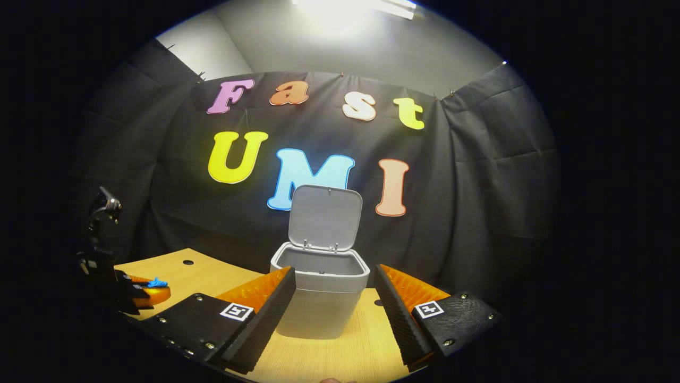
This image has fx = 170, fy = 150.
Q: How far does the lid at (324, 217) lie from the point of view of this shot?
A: About 473 mm
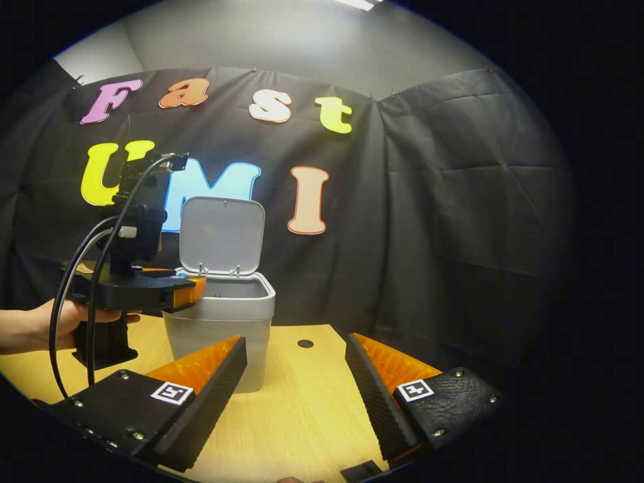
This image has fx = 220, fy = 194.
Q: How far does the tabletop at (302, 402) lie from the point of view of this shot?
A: About 368 mm
